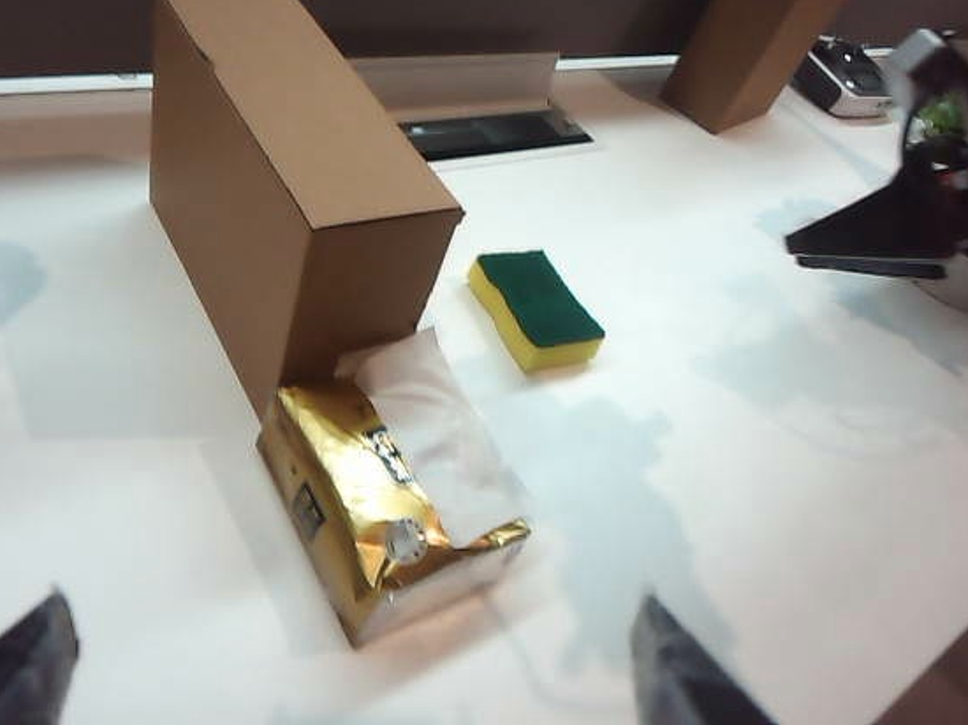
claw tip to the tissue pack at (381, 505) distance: 33 centimetres.
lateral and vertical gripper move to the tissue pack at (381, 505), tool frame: 2 centimetres left, then 21 centimetres down.
